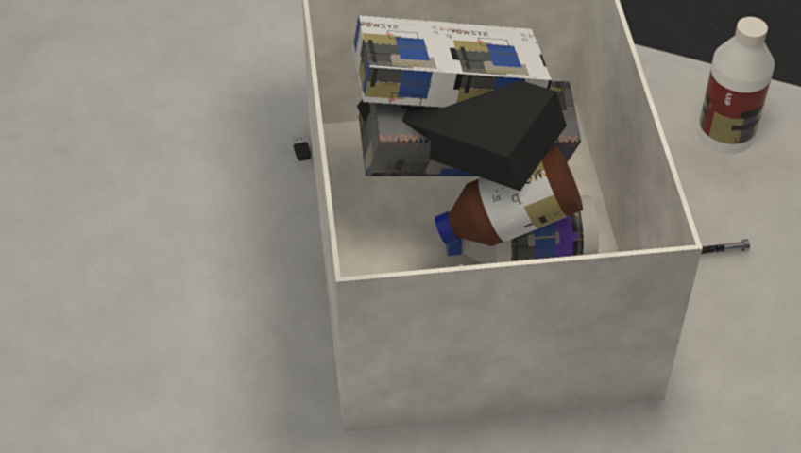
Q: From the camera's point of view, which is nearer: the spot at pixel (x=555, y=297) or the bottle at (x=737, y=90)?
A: the spot at pixel (x=555, y=297)
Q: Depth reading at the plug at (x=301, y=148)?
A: 1.54 m
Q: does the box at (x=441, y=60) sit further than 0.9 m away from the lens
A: yep
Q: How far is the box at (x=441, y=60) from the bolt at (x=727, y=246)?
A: 0.36 m
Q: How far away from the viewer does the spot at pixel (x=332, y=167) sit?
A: 1.53 m
